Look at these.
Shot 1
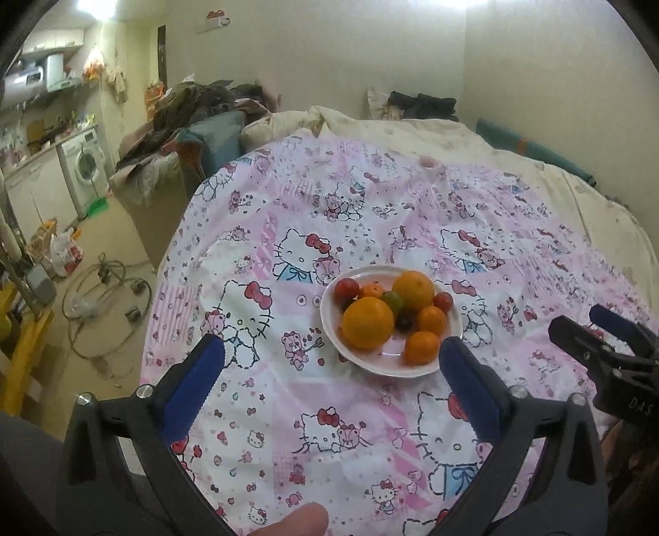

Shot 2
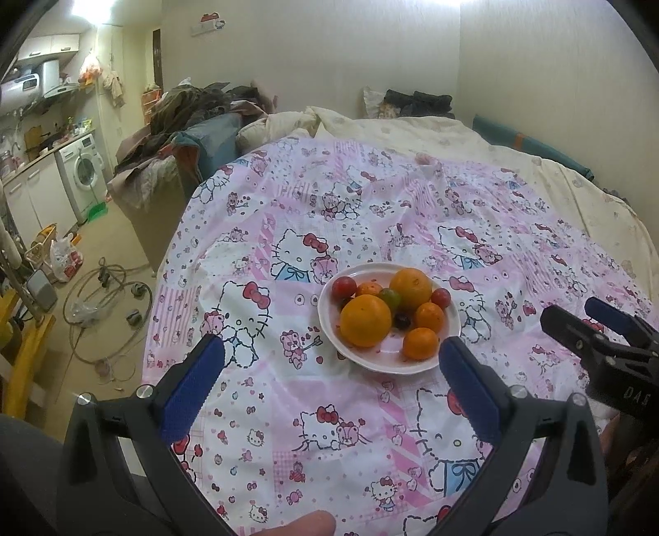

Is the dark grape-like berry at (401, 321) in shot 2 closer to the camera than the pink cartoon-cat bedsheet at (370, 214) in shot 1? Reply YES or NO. YES
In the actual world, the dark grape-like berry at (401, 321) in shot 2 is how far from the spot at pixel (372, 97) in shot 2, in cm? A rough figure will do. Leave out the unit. 157
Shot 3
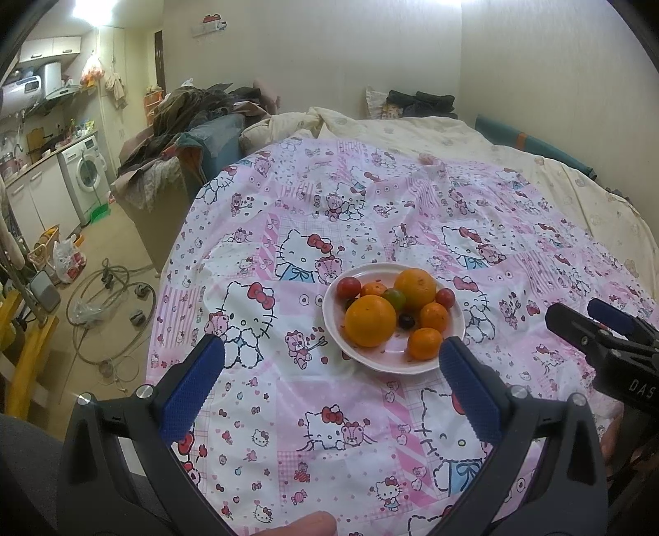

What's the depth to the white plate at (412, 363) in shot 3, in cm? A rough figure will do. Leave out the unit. 28
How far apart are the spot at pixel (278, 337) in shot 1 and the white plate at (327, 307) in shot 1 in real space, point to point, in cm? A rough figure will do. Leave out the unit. 8
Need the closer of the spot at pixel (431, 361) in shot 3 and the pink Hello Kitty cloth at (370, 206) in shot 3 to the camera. spot at pixel (431, 361) in shot 3
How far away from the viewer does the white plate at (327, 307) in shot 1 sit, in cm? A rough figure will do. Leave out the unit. 33
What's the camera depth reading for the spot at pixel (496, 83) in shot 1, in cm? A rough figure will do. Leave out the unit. 105
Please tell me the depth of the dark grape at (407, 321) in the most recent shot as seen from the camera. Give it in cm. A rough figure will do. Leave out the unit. 33
